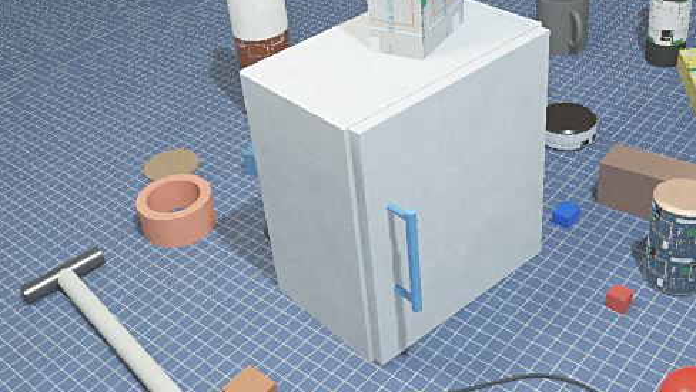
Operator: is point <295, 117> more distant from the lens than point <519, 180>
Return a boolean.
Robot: false
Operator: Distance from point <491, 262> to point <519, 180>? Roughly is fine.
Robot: approx. 105mm
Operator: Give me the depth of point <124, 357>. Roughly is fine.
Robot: approx. 974mm
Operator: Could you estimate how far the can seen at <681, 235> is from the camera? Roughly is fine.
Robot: approx. 953mm
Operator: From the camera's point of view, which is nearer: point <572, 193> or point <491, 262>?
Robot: point <491, 262>
